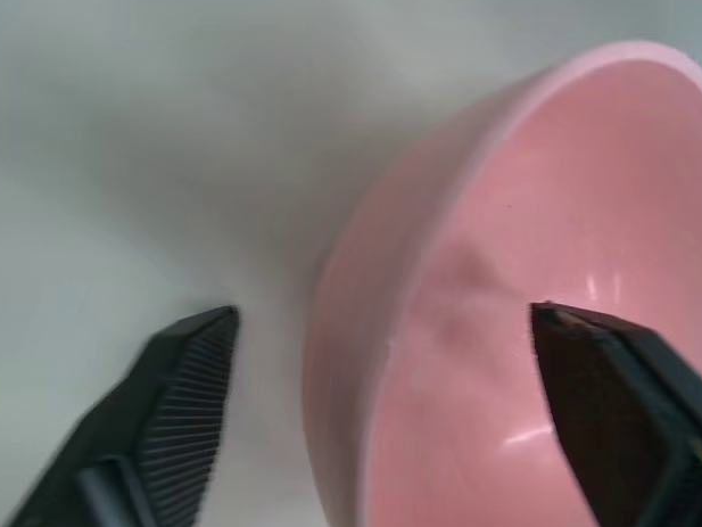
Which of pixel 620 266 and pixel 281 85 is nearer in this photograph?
pixel 281 85

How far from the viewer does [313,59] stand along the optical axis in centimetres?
10.4

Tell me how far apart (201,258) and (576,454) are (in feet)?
0.27

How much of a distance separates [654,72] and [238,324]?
0.315 feet

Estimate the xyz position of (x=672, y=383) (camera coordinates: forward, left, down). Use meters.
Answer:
(0.065, -0.047, 0.017)

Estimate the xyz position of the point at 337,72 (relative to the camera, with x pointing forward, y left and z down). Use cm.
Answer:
(10.8, 0.3, -4.6)

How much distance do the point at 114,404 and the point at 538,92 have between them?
3.02 inches

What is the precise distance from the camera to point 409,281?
62 mm

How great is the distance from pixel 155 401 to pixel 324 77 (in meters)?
0.08

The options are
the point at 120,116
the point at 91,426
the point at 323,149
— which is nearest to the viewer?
the point at 91,426

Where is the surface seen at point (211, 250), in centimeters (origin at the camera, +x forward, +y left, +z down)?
(9.8, 3.1, -0.3)

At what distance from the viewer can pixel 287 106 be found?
0.10 m

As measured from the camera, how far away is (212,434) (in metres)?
0.08

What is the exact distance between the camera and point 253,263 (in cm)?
10.3

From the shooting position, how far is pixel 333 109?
10.9cm

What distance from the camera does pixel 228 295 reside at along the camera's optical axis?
0.10 m

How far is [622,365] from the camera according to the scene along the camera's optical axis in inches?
2.75

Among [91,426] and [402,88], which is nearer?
[91,426]

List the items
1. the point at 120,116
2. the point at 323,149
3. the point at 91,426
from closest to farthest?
the point at 91,426
the point at 120,116
the point at 323,149

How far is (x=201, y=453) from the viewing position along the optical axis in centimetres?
7.8

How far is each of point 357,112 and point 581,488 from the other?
0.308 feet

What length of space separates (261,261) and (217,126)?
0.102ft

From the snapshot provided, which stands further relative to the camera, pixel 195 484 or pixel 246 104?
pixel 246 104
